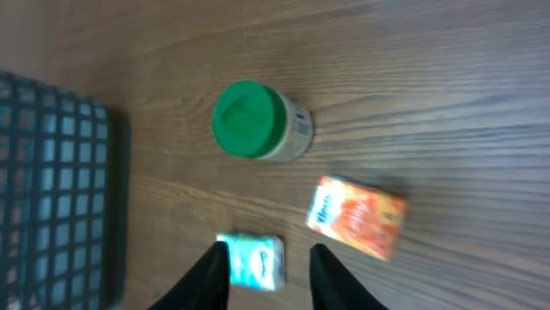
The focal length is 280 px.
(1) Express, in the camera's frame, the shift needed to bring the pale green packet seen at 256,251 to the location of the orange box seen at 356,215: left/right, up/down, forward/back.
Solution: Right 8.8 centimeters; up 4.7 centimeters; back 4.9 centimeters
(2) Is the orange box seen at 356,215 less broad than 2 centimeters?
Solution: No
